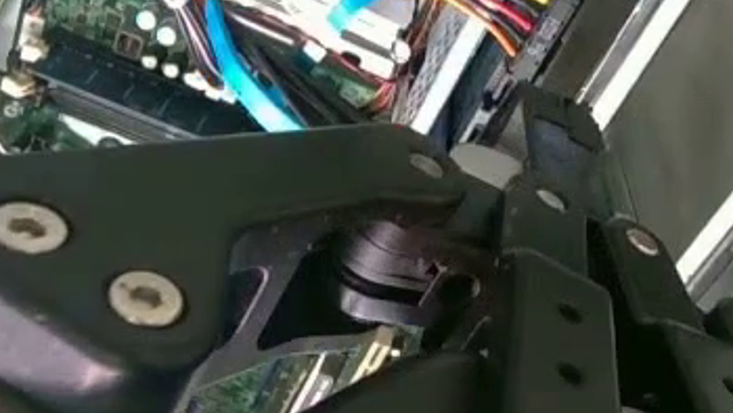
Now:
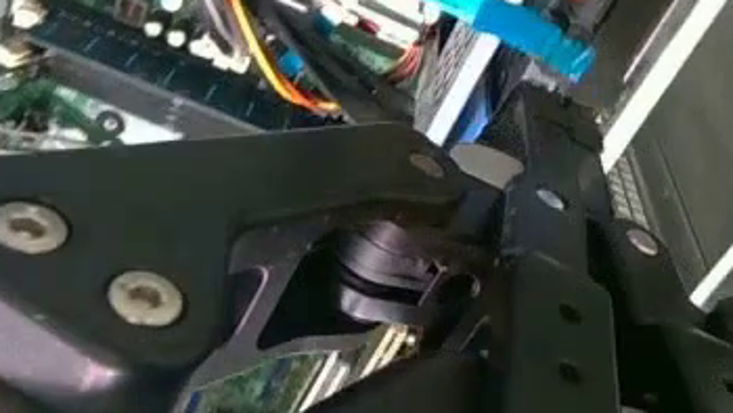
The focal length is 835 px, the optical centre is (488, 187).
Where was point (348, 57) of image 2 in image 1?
[329, 91]
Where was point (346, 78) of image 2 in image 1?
[326, 112]
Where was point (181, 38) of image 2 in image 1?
[175, 71]
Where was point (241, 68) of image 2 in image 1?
[231, 99]
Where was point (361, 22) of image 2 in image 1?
[344, 54]
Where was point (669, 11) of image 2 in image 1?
[602, 64]
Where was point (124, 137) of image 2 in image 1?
hidden
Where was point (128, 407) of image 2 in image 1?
on the gripper
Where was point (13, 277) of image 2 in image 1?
on the gripper
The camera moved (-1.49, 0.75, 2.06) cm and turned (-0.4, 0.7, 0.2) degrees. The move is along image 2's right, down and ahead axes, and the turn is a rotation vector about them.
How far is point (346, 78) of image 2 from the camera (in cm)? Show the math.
Match in image 1: (326, 112)
Lens distortion: small
With the camera's turn undone = (326, 112) rotated by (0.4, -0.7, -0.2) degrees = (315, 107)
Parallax in x = 315 − 346 = -31 px
Pixels from centre = 315 − 488 = -173 px
Depth = (focal length × move right − pixels from centre × move ahead) ÷ parallax = (835 × (-1.49) − (-173) × 2.06) ÷ (-31) = (-1244.15 − (-356.38)) ÷ (-31) = -887.77 ÷ (-31) = 28.6 cm
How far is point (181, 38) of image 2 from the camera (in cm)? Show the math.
Match in image 1: (175, 71)
Lens distortion: small
With the camera's turn undone = (175, 71) rotated by (0.4, -0.7, -0.2) degrees = (163, 66)
Parallax in y = 66 − 38 = 28 px
Pixels from centre = 66 − 187 = -121 px
Depth = (focal length × move down − pixels from centre × move ahead) ÷ parallax = (835 × 0.75 − (-121) × 2.06) ÷ 28 = (626.25 − (-249.26)) ÷ 28 = 875.51 ÷ 28 = 31.3 cm
